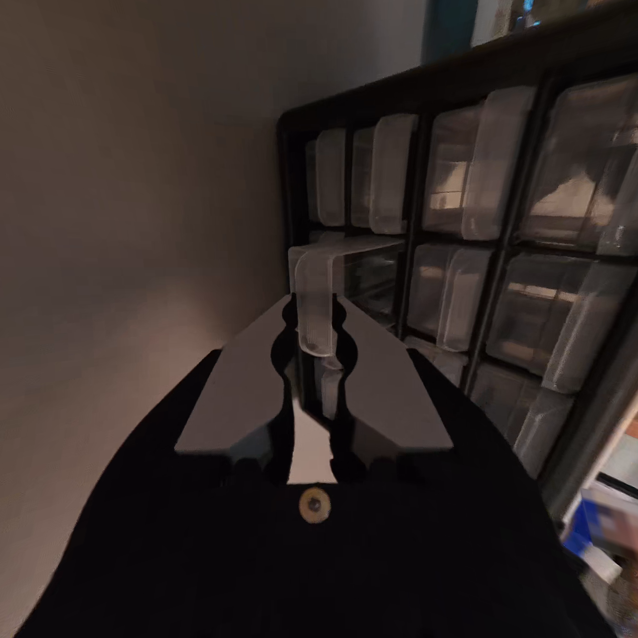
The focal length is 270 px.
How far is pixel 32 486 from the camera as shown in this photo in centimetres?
15.5

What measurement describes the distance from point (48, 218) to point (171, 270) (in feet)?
0.193

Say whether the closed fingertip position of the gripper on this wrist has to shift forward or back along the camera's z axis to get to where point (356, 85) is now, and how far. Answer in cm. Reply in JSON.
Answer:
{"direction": "forward", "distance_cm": 7.6}

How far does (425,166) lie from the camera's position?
0.446ft

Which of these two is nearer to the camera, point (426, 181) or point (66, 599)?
point (66, 599)

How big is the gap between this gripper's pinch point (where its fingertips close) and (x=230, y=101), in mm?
134

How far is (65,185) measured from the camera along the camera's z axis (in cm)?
12.8

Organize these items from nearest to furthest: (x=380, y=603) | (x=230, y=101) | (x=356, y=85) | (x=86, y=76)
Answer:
(x=380, y=603), (x=86, y=76), (x=230, y=101), (x=356, y=85)

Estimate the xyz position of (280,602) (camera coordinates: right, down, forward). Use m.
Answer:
(-0.006, 0.042, 0.039)

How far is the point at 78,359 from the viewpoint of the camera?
0.152 metres

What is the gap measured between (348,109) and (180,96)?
3.68 inches

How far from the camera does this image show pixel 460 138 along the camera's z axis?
12.2cm

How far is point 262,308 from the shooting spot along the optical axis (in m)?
0.230

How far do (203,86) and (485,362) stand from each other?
0.732ft

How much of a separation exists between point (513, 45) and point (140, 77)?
0.544 feet

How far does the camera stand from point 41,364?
0.142m

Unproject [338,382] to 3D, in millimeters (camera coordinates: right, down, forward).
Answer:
(18, 57, 240)

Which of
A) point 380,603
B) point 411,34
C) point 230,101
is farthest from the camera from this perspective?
point 411,34

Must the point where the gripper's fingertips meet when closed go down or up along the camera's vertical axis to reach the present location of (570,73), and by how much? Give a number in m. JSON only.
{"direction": "up", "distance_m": 0.070}

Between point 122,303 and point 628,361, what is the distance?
23.8cm

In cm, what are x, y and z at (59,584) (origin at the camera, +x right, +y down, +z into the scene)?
(-4.3, 4.4, 4.4)

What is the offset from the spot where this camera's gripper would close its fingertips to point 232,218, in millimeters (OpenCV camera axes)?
(-60, -58, 36)

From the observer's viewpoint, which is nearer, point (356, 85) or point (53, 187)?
point (53, 187)

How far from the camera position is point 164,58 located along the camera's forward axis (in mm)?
139

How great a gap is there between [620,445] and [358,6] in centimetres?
566.8

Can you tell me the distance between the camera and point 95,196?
13.7 centimetres

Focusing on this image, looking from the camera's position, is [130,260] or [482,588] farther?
[130,260]
